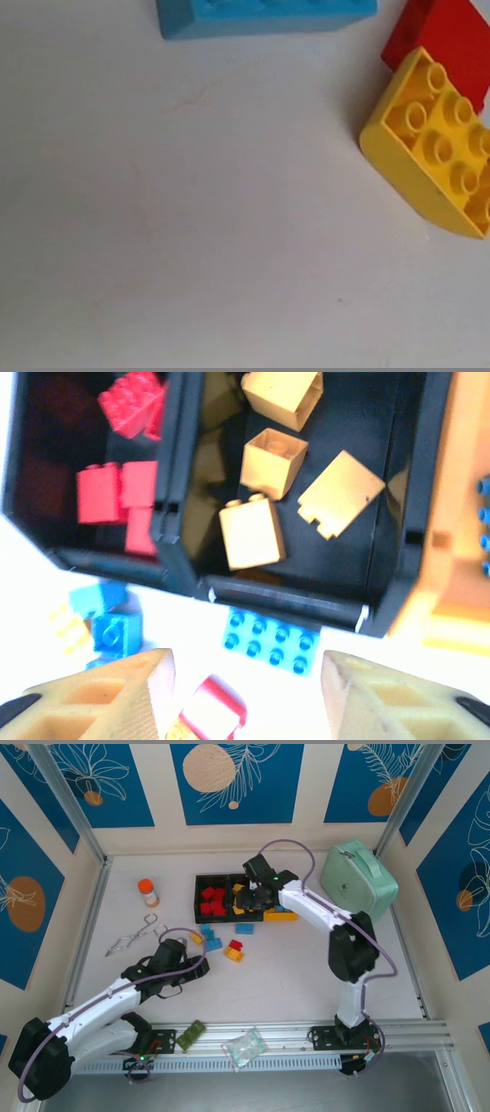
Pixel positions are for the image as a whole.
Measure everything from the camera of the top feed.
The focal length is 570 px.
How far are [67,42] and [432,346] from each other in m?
0.166

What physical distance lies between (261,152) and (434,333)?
0.334ft

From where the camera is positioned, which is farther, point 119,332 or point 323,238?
point 323,238

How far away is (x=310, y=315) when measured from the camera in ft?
0.596

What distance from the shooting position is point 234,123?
0.169 m

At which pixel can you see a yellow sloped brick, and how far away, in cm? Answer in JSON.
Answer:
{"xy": [437, 145], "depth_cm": 18.3}

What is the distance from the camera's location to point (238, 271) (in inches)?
6.60

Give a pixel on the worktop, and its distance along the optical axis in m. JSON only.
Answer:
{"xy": [119, 263], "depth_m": 0.148}

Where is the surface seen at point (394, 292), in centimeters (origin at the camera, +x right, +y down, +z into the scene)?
(5.3, 3.9, 20.2)

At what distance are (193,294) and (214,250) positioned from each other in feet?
0.045

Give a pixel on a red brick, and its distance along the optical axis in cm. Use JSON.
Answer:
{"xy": [447, 19], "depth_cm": 19.8}

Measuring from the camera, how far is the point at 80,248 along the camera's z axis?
143mm

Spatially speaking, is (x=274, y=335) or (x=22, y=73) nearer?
(x=22, y=73)

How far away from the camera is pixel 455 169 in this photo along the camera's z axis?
0.629ft

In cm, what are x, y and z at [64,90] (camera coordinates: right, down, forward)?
(-4.5, -2.3, 14.3)

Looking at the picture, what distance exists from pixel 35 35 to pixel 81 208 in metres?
0.044

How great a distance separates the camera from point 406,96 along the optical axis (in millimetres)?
187

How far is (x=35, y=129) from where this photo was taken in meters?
0.138

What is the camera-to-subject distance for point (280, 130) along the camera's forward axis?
0.178 metres

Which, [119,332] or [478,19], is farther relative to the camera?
[478,19]
